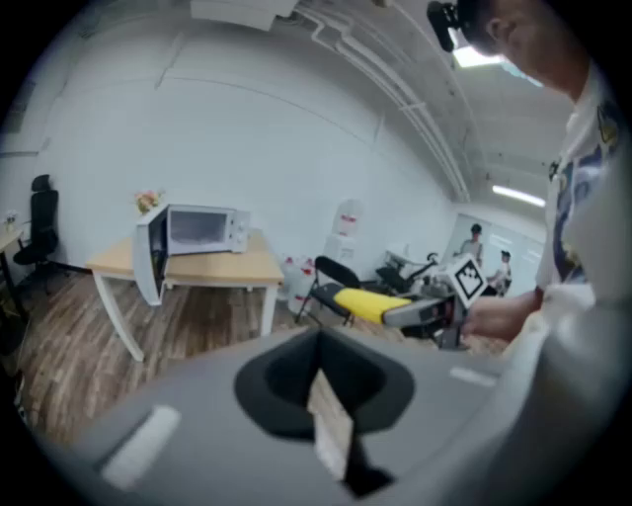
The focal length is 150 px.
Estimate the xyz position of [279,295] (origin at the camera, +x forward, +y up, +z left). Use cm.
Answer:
(162.5, -49.4, 42.0)

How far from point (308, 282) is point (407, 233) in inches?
100.29

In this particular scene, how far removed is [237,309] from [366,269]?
2159mm

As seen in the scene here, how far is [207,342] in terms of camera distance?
882 mm

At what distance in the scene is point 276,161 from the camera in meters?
1.340

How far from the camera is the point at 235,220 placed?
2.390ft

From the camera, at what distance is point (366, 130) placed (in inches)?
64.89

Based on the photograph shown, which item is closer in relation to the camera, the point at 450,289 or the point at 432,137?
the point at 450,289

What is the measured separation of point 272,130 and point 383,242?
2.391 m

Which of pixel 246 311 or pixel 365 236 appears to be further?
pixel 365 236

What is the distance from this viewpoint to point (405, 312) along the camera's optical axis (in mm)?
195

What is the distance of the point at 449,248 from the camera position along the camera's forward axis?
13.264 feet

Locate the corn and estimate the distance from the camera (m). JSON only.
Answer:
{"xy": [366, 301], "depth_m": 0.234}

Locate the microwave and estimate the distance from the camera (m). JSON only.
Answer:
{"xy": [201, 229], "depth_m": 0.640}

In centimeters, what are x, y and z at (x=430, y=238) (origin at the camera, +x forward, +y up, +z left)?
(346.9, 37.6, -306.5)

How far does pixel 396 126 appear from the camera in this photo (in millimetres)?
1830

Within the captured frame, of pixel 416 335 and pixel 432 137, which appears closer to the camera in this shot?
pixel 416 335

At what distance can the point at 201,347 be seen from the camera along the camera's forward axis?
2.701ft

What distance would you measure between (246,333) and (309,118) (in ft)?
7.287
